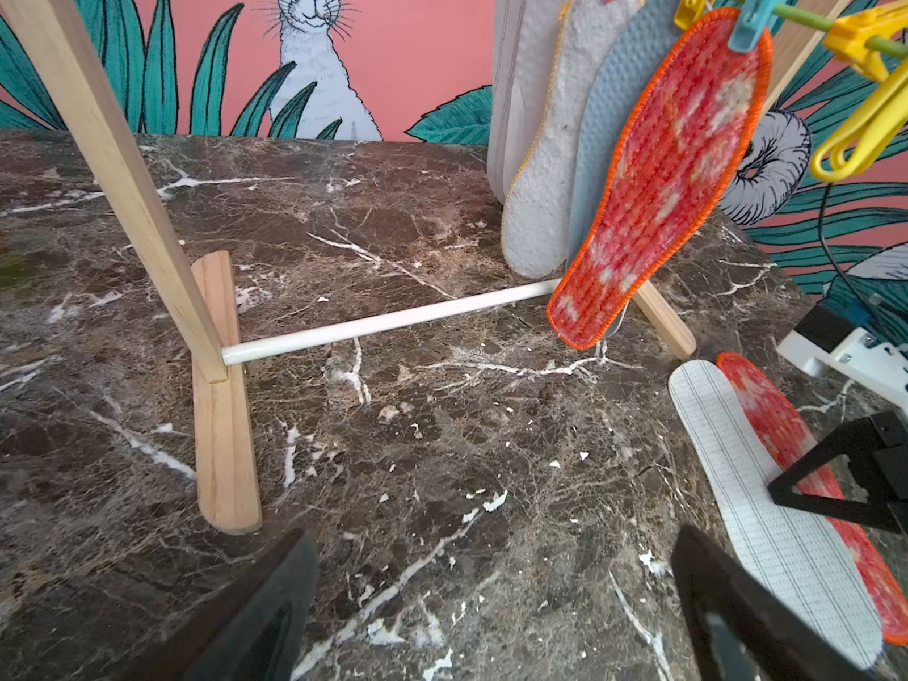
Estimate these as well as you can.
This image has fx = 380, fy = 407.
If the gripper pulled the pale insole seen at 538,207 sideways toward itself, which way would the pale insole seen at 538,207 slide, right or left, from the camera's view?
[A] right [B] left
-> [B] left
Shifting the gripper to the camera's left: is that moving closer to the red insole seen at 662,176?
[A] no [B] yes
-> [A] no
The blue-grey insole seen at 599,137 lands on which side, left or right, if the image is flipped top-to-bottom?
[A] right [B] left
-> [A] right
